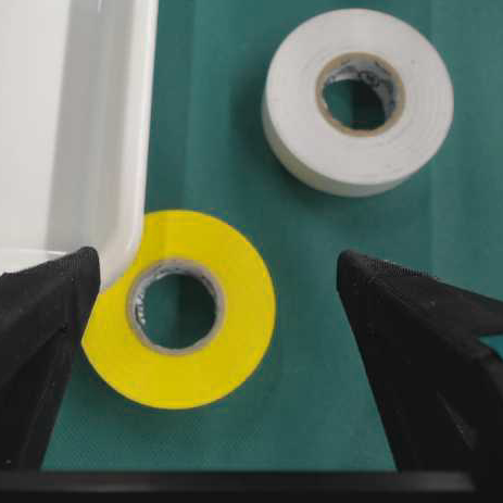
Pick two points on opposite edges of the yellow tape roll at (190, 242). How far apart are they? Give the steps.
Physical span ≈ 7.3 cm
Edges: (137, 401), (236, 230)
Span in the image = √((236 - 137)² + (401 - 230)²) = 198 px
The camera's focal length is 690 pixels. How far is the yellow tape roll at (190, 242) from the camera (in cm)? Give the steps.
Depth = focal length · physical span / span in the image = 690 · 7.3 / 198 = 25.4 cm
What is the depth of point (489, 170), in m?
0.293
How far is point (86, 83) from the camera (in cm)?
29.1
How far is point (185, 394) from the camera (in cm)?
24.7
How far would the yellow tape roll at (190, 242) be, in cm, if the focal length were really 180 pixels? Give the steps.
Depth = focal length · physical span / span in the image = 180 · 7.3 / 198 = 6.6 cm
